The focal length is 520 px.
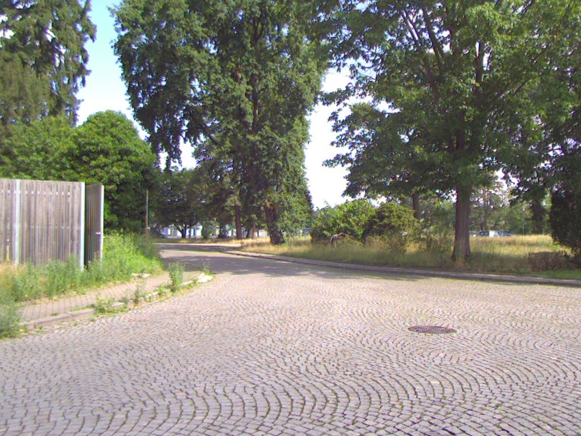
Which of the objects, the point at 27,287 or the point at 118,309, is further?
the point at 27,287

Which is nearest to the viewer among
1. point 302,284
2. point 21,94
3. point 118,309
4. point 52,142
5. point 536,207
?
point 118,309

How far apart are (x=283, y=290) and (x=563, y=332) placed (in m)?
6.84

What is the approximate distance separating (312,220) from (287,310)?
91.9ft

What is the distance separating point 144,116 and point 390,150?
1071 inches

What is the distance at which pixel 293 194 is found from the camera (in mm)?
43757

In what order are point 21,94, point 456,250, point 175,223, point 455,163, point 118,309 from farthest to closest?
point 175,223 → point 21,94 → point 456,250 → point 455,163 → point 118,309

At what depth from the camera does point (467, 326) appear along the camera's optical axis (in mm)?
8253

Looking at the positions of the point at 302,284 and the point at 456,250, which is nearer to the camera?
the point at 302,284

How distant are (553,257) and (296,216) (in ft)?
78.1

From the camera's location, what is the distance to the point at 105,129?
24.2 meters

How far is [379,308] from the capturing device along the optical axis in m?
10.3

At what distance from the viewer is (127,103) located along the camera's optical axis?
140ft

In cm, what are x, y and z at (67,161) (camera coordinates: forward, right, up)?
(2376, -1021, 246)

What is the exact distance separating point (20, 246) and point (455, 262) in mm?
15901

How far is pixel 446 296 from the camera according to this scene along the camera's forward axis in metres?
12.2

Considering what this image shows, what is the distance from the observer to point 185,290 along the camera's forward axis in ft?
44.4

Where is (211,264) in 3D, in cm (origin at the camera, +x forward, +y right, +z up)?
(2293, -351, -198)

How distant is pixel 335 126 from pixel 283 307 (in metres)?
16.7

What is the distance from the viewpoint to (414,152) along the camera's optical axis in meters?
19.3

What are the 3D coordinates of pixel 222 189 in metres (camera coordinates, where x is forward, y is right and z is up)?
(65.09, -8.50, 3.39)

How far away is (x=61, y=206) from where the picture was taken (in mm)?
14173

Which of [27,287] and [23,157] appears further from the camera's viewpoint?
[23,157]
